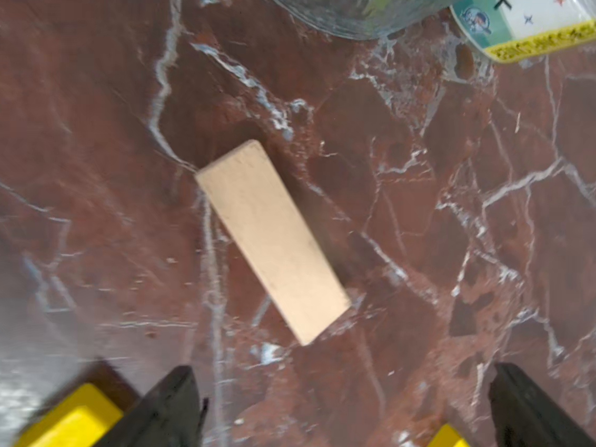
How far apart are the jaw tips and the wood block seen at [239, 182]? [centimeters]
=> 8.6
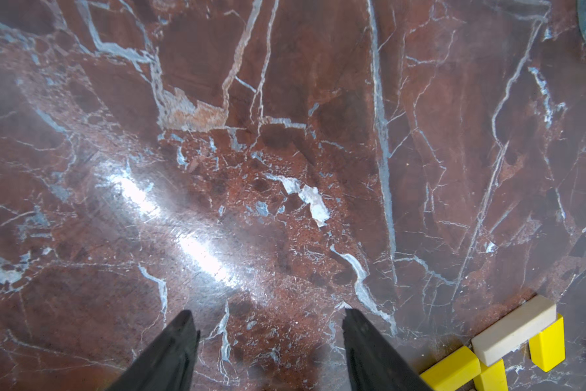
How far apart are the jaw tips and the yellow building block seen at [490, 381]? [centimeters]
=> 33.3
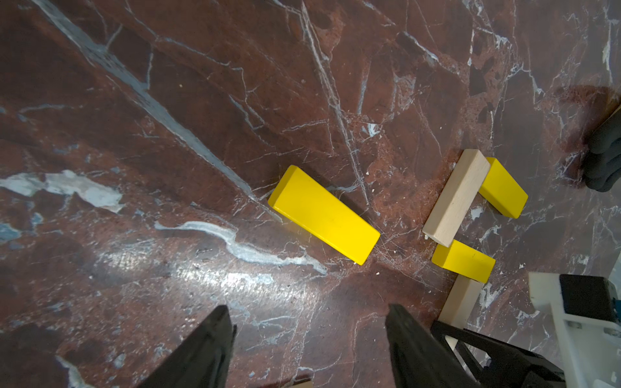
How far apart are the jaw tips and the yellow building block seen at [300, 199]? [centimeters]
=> 6.8
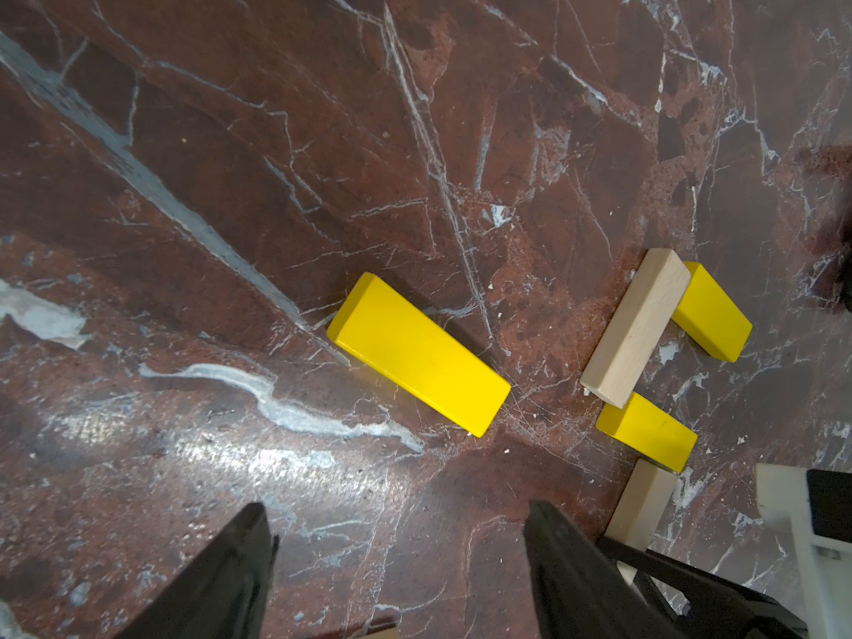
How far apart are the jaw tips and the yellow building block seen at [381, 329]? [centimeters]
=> 6.8
